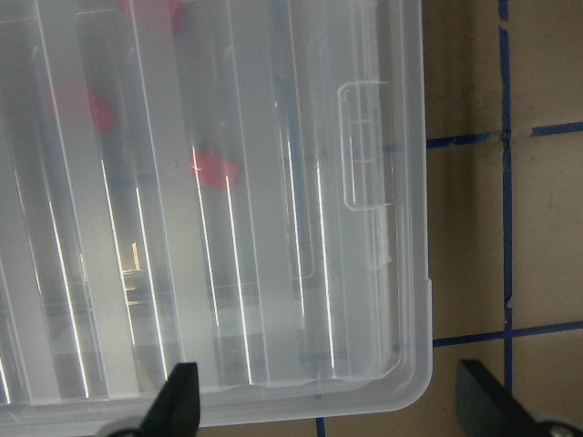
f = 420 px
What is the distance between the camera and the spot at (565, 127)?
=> The depth is 47 cm.
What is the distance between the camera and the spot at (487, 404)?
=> The depth is 12 cm.
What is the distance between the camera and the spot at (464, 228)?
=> The depth is 49 cm.
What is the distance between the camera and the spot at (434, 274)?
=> The depth is 50 cm.
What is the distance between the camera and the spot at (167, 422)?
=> The depth is 11 cm.
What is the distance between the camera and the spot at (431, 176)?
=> The depth is 47 cm.
